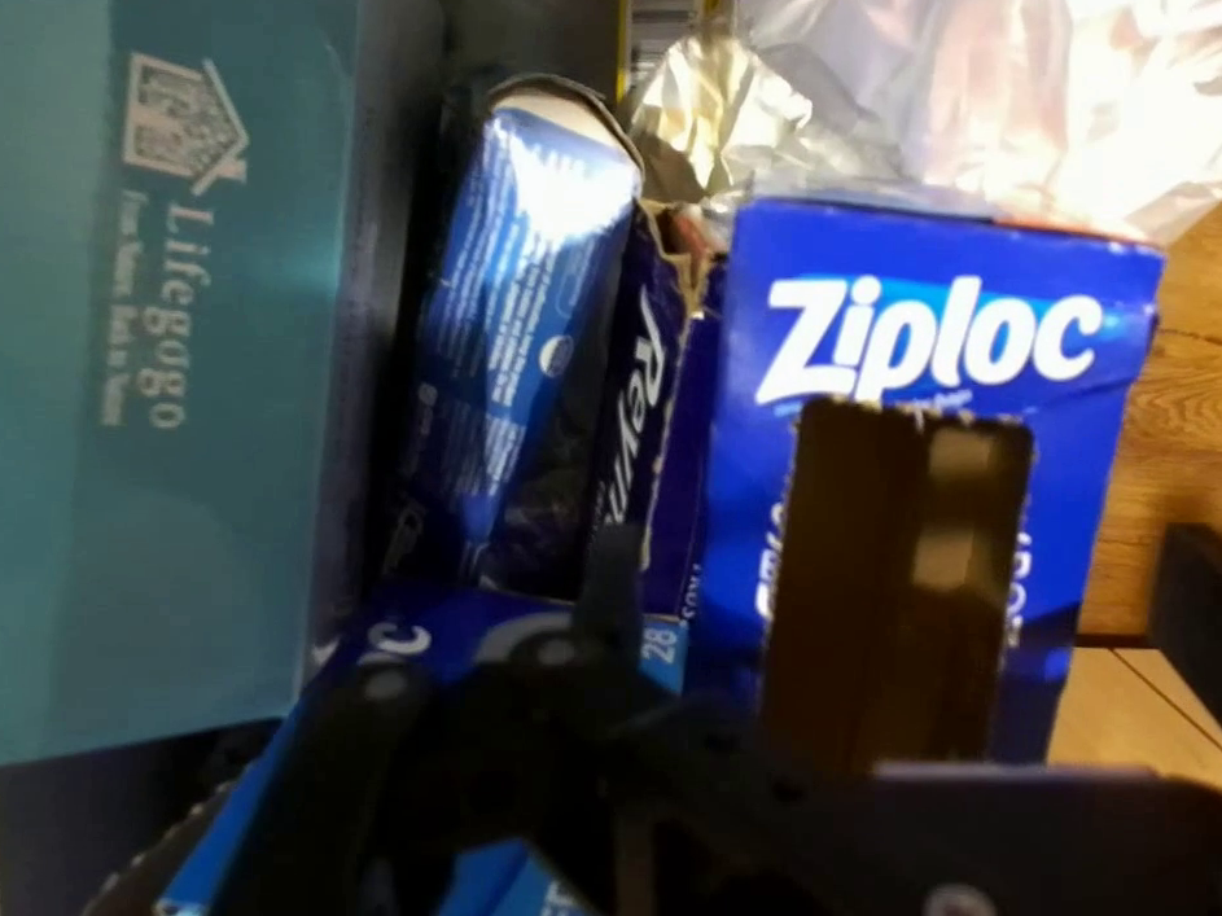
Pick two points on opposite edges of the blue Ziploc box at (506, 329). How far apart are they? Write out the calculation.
Real size ≈ 5.1 cm
Edge pixels: (421, 316), (606, 345)
Size in pixels = √((606 − 421)² + (345 − 316)²) = 187 px
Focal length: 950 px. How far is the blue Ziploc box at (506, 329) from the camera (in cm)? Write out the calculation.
Depth = focal length × real size / size in pixels = 950 × 5.1 / 187 = 25.9 cm
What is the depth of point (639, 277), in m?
0.252
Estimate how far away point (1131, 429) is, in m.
1.021
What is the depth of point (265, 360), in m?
0.193
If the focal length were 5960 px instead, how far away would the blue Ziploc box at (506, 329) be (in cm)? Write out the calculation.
Depth = focal length × real size / size in pixels = 5960 × 5.1 / 187 = 162.5 cm
